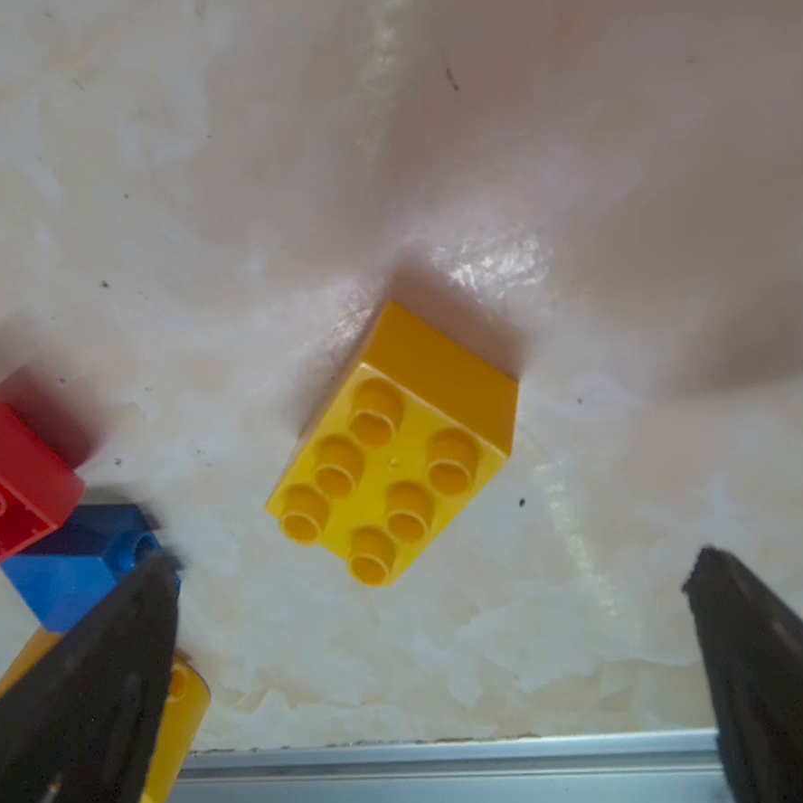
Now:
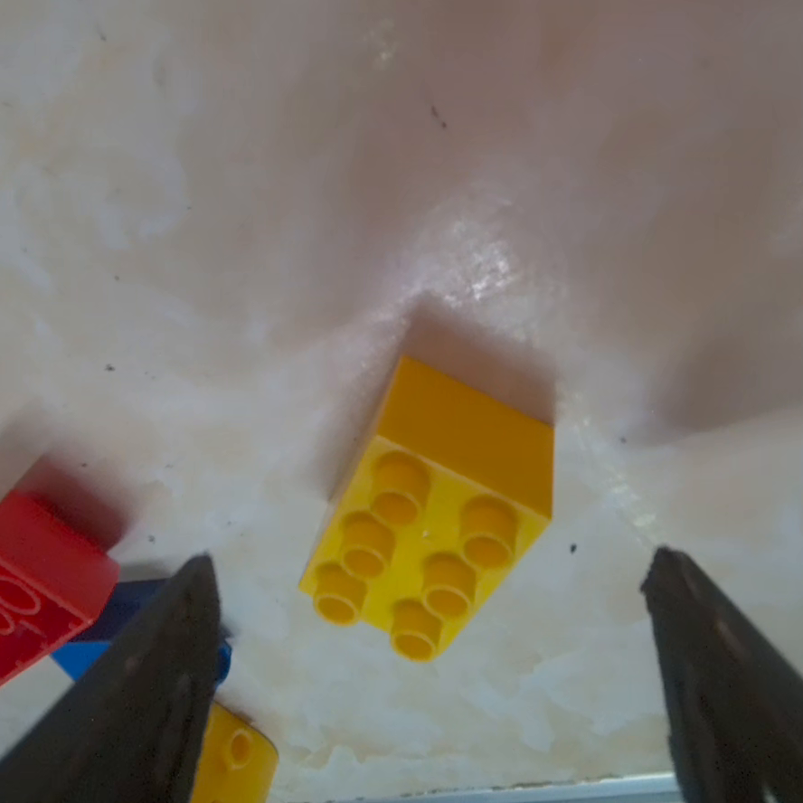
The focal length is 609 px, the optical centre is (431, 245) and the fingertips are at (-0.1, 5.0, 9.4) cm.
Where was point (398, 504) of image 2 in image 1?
[373, 427]
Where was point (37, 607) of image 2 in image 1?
[2, 509]
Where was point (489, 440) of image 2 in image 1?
[461, 381]
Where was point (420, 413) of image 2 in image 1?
[401, 348]
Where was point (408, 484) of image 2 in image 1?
[384, 408]
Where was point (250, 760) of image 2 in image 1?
[184, 696]
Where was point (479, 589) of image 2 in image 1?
[437, 516]
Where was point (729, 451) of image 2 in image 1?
[672, 420]
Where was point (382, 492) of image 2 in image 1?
[359, 414]
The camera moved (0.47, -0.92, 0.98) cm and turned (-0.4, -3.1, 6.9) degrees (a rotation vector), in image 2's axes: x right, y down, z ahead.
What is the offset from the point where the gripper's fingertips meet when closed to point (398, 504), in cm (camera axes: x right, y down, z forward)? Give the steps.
Match in image 1: (373, 427)
Lens distortion: small
Without the rotation = (373, 427) rotated by (0.4, 3.1, -6.9) degrees = (428, 426)
Disparity in y = 426 - 504 = -78 px
Pixels from centre = 426 - 245 = 181 px
Depth = (focal length * move down - pixels from centre * move ahead) / disparity = (609 * (-0.92) - 181 * 0.98) / (-78) = (-560.28 - 177.38) / (-78) = -737.66 / (-78) = 9.5 cm
Right of the camera ≈ -0.5 cm
Down from the camera ≈ 3.8 cm
Offset = (right, down, depth) - fingertips = (-0.5, 3.8, 9.5) - (-0.1, 5.0, 9.4) = (-0.4, -1.2, 0.1) cm
Between the fingers? maybe
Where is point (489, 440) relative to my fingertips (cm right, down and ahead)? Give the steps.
Match in image 1: (461, 381)
Lens distortion: small
Without the rotation = (461, 381) rotated by (0.4, 3.1, -6.9) degrees = (510, 371)
Disparity in y = 371 - 440 = -69 px
Pixels from centre = 371 - 245 = 126 px
Depth = (focal length * move down - pixels from centre * move ahead) / disparity = (609 * (-0.92) - 126 * 0.98) / (-69) = (-560.28 - 123.48) / (-69) = -683.76 / (-69) = 9.9 cm
Right of the camera ≈ 0.9 cm
Down from the camera ≈ 3.0 cm
Offset = (right, down, depth) - fingertips = (0.9, 3.0, 9.9) - (-0.1, 5.0, 9.4) = (1.0, -2.0, 0.5) cm
Between the fingers? maybe
